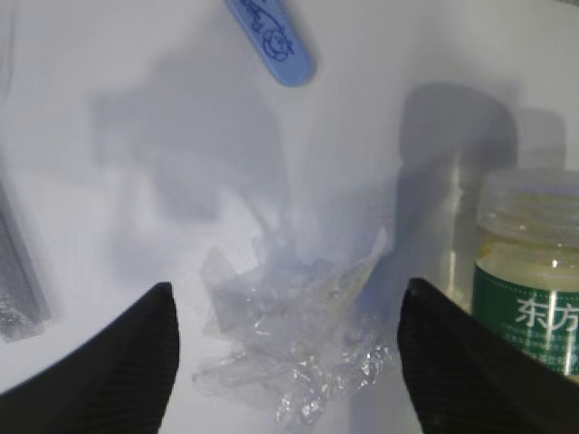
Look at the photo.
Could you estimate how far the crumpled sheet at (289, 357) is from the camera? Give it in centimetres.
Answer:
18.7 centimetres
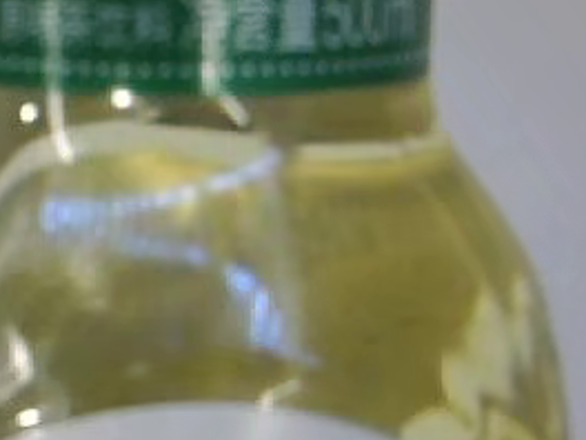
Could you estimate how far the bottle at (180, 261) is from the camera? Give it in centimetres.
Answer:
7.0 centimetres
